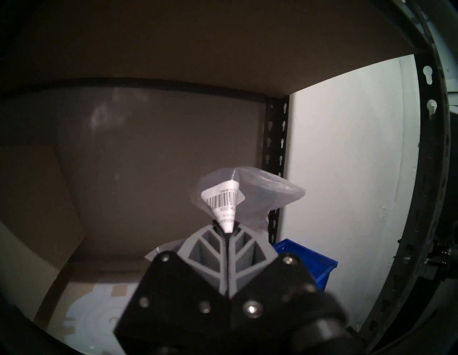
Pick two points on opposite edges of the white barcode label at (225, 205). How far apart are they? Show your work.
Actual size ≈ 2.6 cm
Edges: (213, 214), (243, 194)
Size in pixels = √((243 − 213)² + (214 − 194)²) = 36 px
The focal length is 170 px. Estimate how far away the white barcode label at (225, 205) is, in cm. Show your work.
Depth = focal length × actual size ÷ size in pixels = 170 × 2.6 ÷ 36 = 12.3 cm
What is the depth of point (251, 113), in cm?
37.9
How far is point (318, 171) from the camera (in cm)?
47.5
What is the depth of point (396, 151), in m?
0.592
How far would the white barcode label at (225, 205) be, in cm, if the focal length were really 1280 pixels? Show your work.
Depth = focal length × actual size ÷ size in pixels = 1280 × 2.6 ÷ 36 = 92.4 cm
